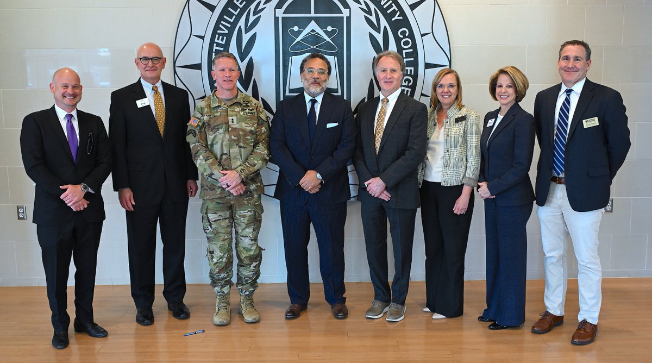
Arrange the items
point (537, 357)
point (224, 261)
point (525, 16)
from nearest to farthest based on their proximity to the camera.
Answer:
point (537, 357)
point (224, 261)
point (525, 16)

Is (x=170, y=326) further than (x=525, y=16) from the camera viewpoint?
No

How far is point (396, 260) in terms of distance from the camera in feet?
12.1

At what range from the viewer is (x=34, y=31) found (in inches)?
168

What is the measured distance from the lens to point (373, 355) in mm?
3104

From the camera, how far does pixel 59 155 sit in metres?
3.19

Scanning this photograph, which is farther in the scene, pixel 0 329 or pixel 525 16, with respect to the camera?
pixel 525 16

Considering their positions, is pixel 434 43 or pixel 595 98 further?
pixel 434 43

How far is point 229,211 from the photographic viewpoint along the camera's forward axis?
3.62 m

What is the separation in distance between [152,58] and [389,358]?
98.4 inches

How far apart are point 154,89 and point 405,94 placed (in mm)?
1753

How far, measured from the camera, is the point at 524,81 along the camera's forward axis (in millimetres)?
3309

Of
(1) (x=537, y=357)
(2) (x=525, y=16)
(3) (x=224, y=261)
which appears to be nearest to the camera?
(1) (x=537, y=357)

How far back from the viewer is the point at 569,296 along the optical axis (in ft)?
13.5

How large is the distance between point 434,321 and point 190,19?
3.03 meters

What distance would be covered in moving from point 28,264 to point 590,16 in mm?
5236

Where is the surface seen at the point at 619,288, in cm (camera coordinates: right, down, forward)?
(245, 89, 434)

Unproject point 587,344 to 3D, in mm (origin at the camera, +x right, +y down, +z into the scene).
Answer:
(1635, 1017, 3242)

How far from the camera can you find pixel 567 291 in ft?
14.0

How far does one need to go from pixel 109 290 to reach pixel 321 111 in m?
2.41

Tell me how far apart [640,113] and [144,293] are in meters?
4.29

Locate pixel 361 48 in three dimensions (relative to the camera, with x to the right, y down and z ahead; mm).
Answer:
(293, -1099, 4273)

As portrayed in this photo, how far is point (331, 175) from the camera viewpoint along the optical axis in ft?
11.7
